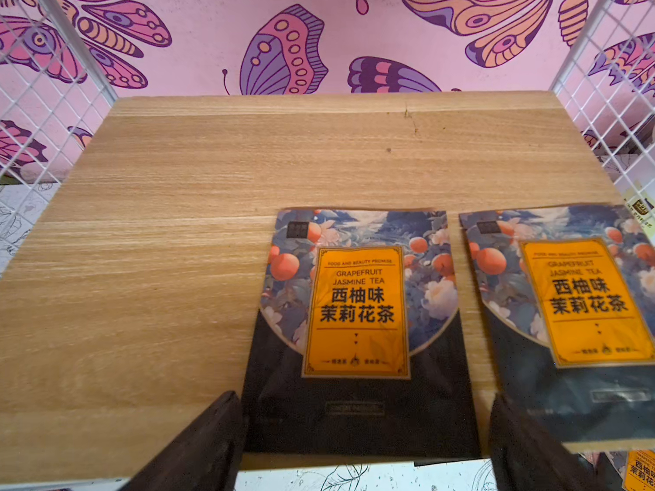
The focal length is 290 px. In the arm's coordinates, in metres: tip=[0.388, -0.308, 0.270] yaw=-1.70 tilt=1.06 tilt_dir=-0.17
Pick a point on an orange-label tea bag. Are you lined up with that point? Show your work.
Orange-label tea bag: at (356, 345)
Spot straight below the gripper: (367, 409)
Error right in the picture ≈ -0.004 m
Error up in the picture ≈ 0.021 m
Picture right, in the arm's axes = (cos(yaw), sin(yaw)) = (cos(-1.70), sin(-1.70)) = (-0.129, -0.992)
Picture up, in the arm's axes = (-sin(yaw), cos(yaw)) = (0.992, -0.129)
Move = error right × picture right + error up × picture up = -0.004 × (-0.129, -0.992) + 0.021 × (0.992, -0.129) = (0.021, 0.001) m
New position = tip + move = (0.388, -0.308) + (0.021, 0.001) = (0.409, -0.307) m
Length of the move = √(0.021² + 0.001²) = 0.021 m
Lined up (within 0.02 m)? 0.021 ≥ 0.02, so no
